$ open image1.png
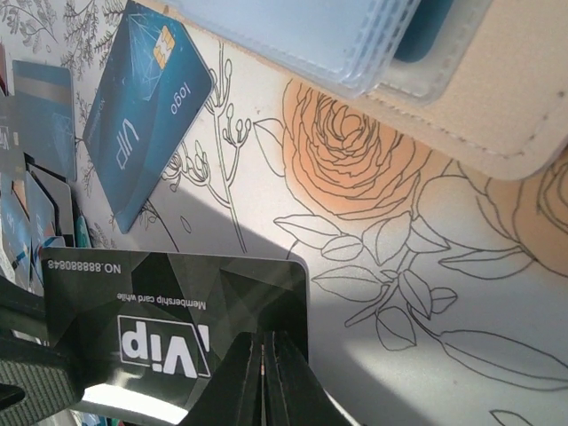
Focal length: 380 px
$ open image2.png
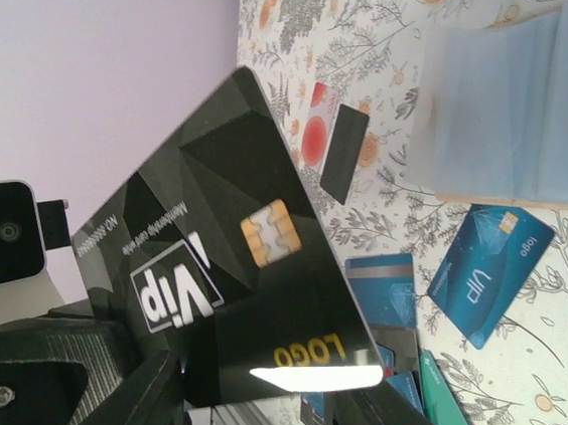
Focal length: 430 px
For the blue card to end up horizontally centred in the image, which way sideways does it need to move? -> left
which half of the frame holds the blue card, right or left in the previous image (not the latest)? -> left
